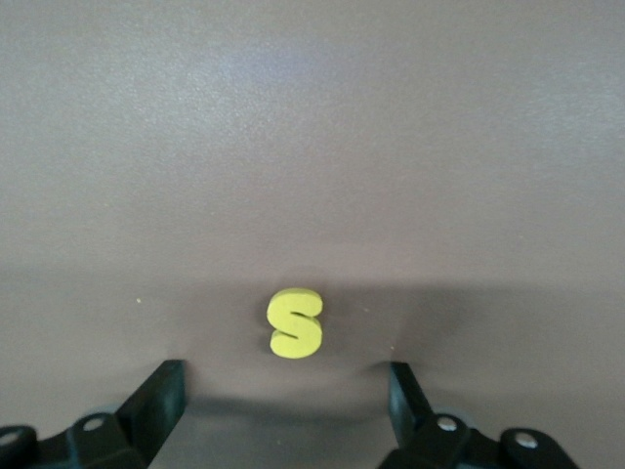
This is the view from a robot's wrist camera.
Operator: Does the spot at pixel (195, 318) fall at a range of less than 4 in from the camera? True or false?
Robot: false
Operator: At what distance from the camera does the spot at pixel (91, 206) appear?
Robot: ~5.6 in
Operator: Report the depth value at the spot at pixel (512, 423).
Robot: ~5.9 in
